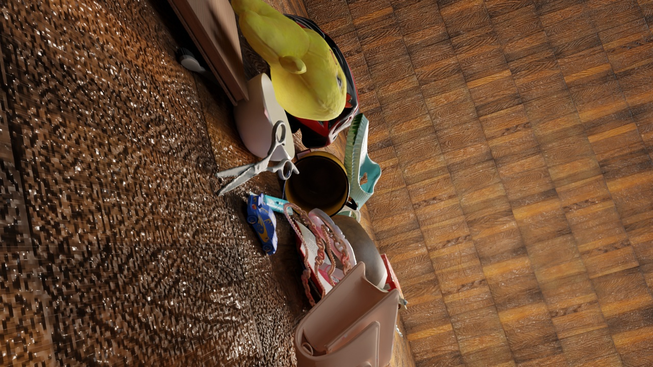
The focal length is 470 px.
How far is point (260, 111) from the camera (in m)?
0.576
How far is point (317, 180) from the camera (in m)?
0.710
